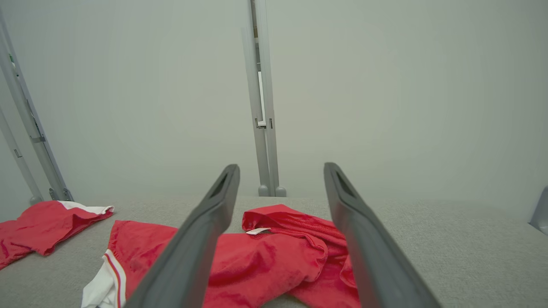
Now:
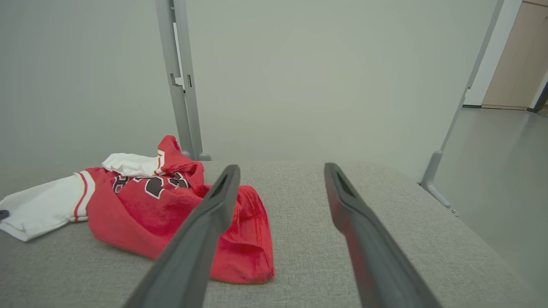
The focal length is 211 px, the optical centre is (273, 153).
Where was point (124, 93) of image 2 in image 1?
[217, 136]
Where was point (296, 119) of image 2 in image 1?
[373, 153]
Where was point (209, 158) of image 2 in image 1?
[285, 191]
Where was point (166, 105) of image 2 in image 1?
[249, 144]
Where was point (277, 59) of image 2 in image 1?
[352, 97]
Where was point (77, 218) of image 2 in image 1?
hidden
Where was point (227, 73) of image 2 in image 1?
[304, 114]
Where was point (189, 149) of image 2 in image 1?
[267, 184]
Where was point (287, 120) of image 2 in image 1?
[363, 155]
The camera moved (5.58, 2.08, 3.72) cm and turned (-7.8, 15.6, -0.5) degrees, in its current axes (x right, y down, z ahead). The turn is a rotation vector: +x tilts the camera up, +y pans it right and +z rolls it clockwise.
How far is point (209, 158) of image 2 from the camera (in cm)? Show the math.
Same point in image 1: (285, 191)
Lens distortion: small
Corrected for the turn = (285, 191) rotated by (7.8, -15.6, 0.5) degrees = (227, 162)
Shift in x = 227 - 209 = 18 px
Pixels from centre = 227 - 273 = -46 px
Depth = (focal length × move right - pixels from centre × move ahead) / shift = (211 × 5.58 - (-46) × 3.72) / 18 = (1177.38 - (-171.12)) / 18 = 1348.5 / 18 = 74.9 cm
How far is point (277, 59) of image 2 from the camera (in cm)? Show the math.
Same point in image 1: (352, 97)
Lens distortion: small
Corrected for the turn = (352, 97) rotated by (7.8, -15.6, 0.5) degrees = (294, 70)
Shift in x = 294 - 277 = 17 px
Pixels from centre = 294 - 273 = 21 px
Depth = (focal length × move right - pixels from centre × move ahead) / shift = (211 × 5.58 - 21 × 3.72) / 17 = (1177.38 - 78.12) / 17 = 1099.26 / 17 = 64.7 cm
